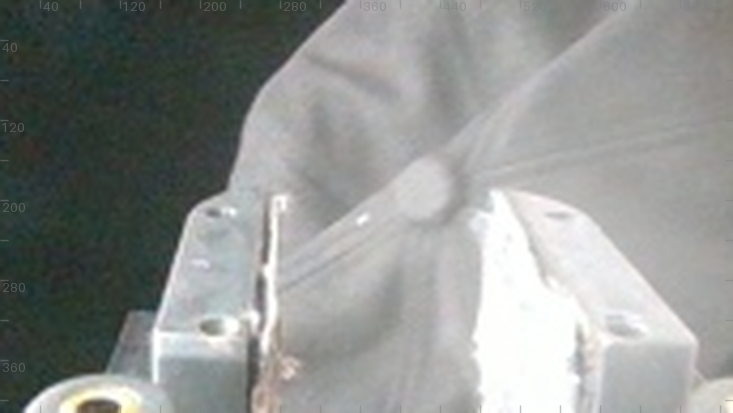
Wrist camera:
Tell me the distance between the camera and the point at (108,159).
1.21m
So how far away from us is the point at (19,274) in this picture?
1.20m
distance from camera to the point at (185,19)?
1.21m
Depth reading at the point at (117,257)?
1.24m
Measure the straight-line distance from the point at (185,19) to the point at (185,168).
0.20m
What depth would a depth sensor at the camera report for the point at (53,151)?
1.18m
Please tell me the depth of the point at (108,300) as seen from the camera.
1.25m
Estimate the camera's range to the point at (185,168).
1.25m
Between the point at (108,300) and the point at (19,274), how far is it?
0.13m
